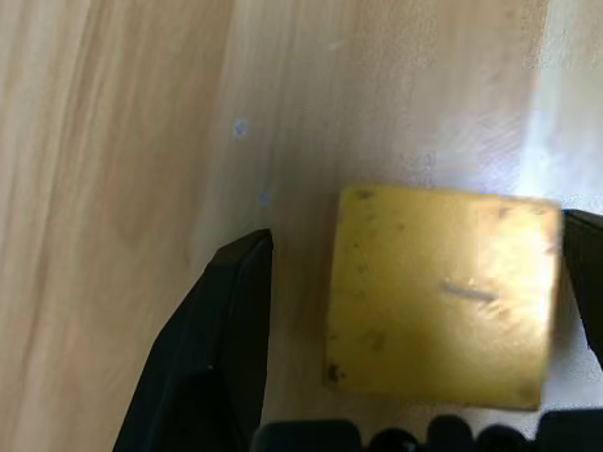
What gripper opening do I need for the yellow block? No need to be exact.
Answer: 46 mm.
